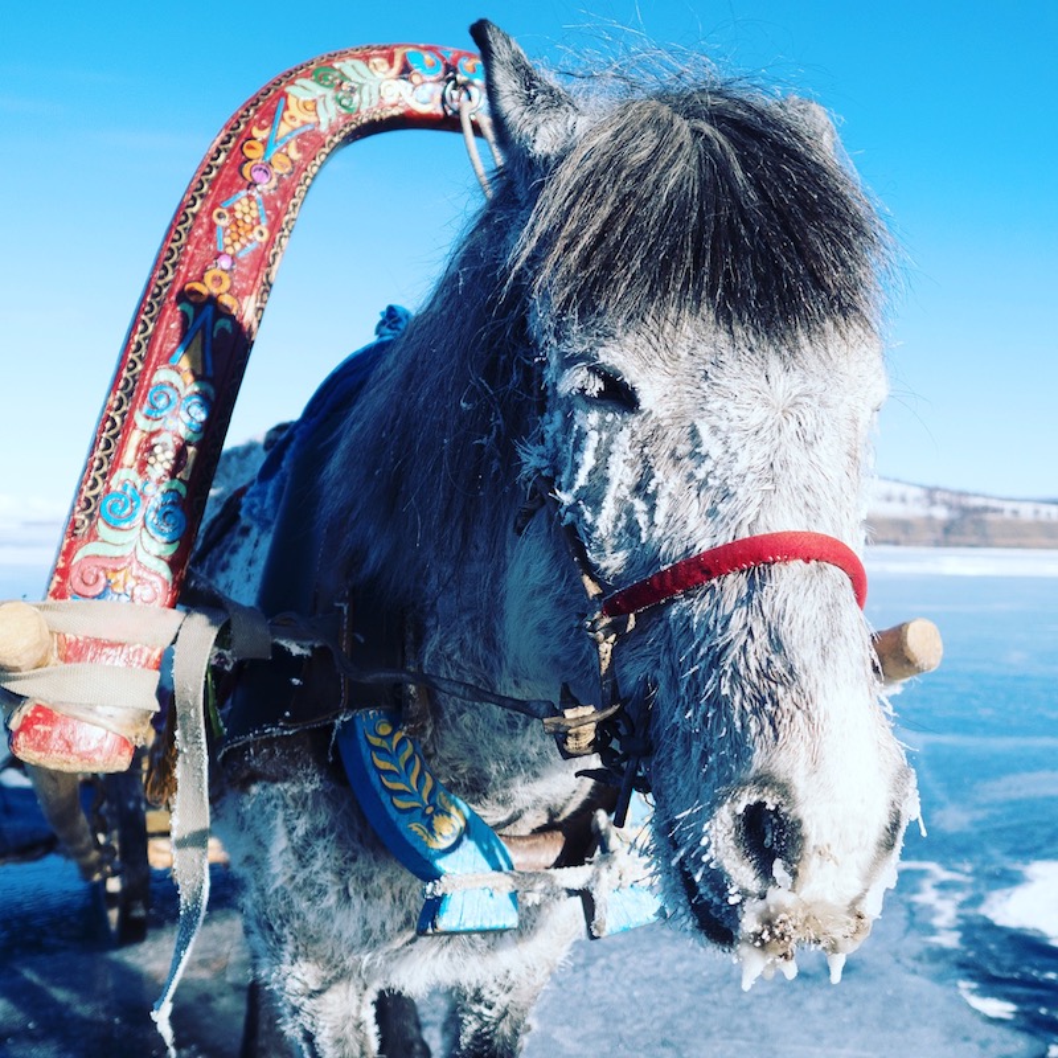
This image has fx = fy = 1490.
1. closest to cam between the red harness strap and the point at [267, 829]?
red harness strap
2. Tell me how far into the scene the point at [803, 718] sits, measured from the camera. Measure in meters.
0.843
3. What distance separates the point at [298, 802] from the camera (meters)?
1.252
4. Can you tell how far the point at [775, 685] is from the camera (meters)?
0.852
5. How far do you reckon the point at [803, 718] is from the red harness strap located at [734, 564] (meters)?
0.100
